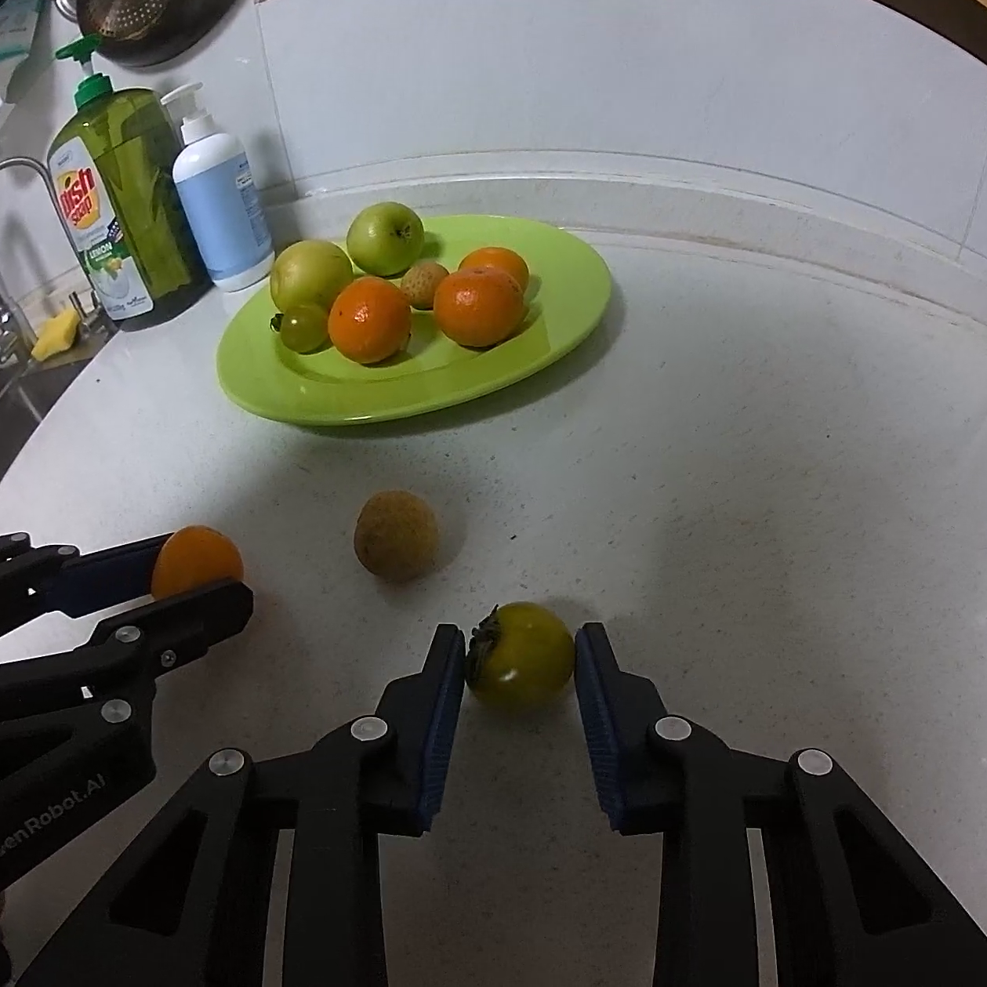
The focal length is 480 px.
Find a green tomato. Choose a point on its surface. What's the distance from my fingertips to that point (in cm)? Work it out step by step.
Where the fingertips would meet: pixel (522, 640), depth ≈ 12.9 cm
Green tomato: pixel (522, 656), depth ≈ 11.1 cm
Forward = object depth - fingertip depth = 11.1 - 12.9 = -1.8 cm
Right of the fingertips ≈ 0.0 cm
Down from the fingertips ≈ -0.1 cm
Distance = √(forward² + right² + down²) = √((-1.8)² + 0.0² + (-0.1)²) = 1.8 cm
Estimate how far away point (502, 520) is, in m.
0.169
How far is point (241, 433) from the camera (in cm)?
20.7
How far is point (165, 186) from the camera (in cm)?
24.1
